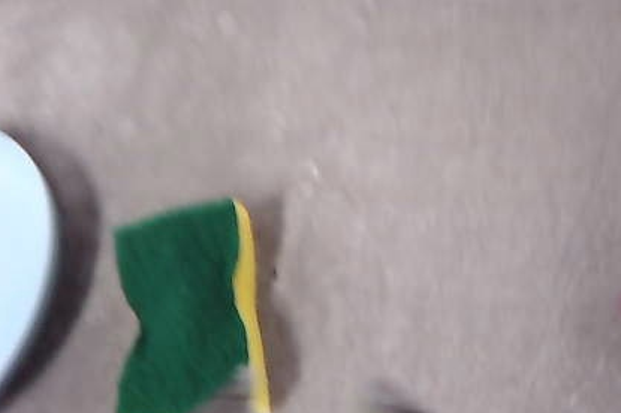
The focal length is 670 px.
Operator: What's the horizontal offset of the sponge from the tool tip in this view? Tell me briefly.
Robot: Looks like 56 mm to the left.
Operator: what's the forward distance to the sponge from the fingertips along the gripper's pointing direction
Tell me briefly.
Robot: 173 mm along the approach axis.
